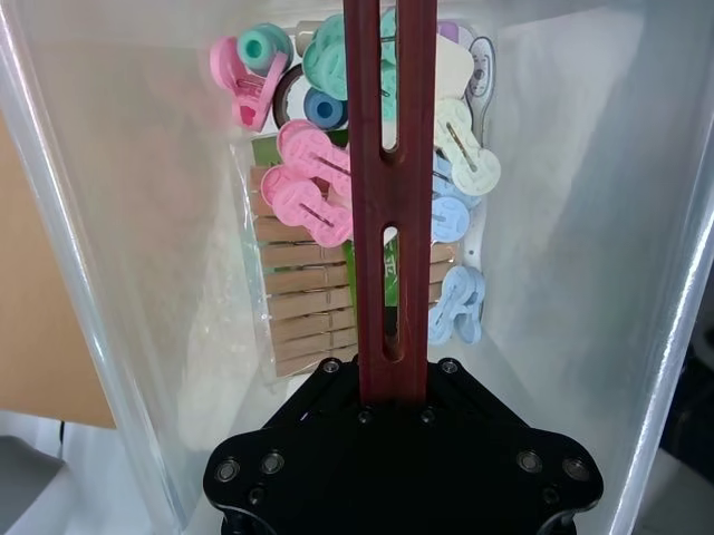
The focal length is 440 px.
Could you work out the distance between the surface at (288, 460) and the surface at (411, 441) (centimeters)? Answer: About 3.3cm apart.
what is distance of the surface at (241, 476) to the camera
(in centimeters) Answer: I'd say 10.9cm.
Checking: how far is the surface at (479, 429) from my camera right now (centimeters)? Answer: Approximately 11.9cm.
What's the camera depth reading for the surface at (288, 460) (centimeters)? Answer: Roughly 11.3cm from the viewpoint.
